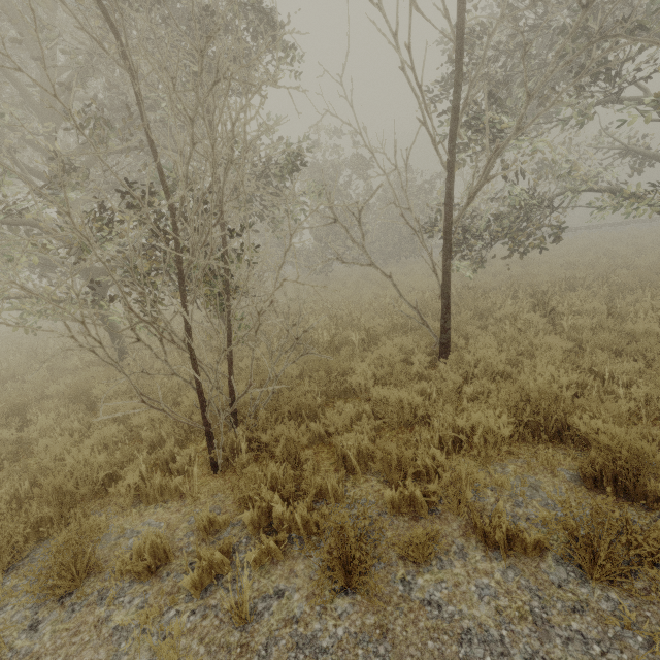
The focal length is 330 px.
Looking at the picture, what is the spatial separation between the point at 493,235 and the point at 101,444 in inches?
436

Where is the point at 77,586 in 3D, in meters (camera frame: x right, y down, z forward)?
(-2.23, 2.27, 2.92)

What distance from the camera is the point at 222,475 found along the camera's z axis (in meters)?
4.39

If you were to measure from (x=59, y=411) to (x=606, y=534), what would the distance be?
817 centimetres

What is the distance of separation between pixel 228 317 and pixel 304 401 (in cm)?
172

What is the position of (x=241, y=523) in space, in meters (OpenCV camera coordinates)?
(-0.91, 2.01, 3.42)

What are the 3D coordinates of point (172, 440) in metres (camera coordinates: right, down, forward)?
(-2.28, 1.61, 4.79)

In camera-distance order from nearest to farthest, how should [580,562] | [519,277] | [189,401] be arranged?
[580,562] → [189,401] → [519,277]

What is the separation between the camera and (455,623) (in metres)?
2.35

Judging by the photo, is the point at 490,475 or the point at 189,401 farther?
the point at 189,401

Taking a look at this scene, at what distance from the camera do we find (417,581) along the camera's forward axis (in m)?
2.66

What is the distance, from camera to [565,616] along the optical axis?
2316 millimetres

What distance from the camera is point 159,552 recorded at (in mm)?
3053

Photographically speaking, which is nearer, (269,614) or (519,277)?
(269,614)

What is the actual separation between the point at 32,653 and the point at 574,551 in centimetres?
432

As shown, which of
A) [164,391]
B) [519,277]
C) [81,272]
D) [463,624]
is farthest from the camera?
[519,277]

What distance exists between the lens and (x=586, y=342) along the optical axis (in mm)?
6531

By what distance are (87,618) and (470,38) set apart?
35.1 feet

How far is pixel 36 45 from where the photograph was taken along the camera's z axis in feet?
22.8

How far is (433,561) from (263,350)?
571cm

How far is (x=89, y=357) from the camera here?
8297mm

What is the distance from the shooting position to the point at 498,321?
830cm

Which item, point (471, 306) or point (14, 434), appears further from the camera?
point (471, 306)
